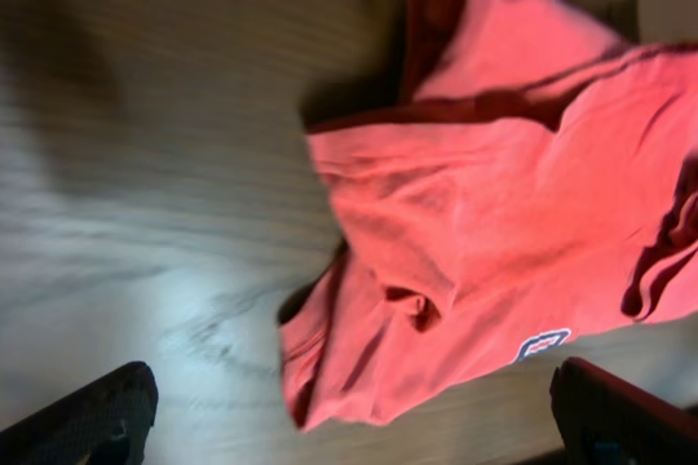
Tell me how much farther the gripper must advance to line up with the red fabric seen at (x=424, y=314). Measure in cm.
~10.9cm.
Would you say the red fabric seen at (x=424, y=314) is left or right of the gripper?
Right.
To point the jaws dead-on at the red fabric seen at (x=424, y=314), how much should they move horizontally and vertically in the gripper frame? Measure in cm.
Right by 3.7cm, down by 6.3cm.
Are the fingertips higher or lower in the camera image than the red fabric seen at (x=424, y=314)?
Lower.
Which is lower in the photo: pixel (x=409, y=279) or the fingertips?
The fingertips.
